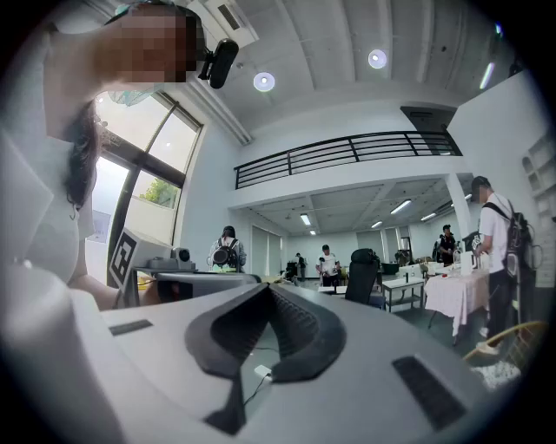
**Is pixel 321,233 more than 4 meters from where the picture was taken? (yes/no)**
yes

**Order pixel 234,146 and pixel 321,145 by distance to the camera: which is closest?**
pixel 321,145

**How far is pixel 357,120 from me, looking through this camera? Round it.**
about 2.4 meters

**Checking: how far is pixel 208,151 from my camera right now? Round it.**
about 2.5 meters

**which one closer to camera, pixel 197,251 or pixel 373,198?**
pixel 197,251

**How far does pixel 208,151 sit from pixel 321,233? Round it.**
about 4.9 meters

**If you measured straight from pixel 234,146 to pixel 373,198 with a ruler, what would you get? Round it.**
about 4.0 meters

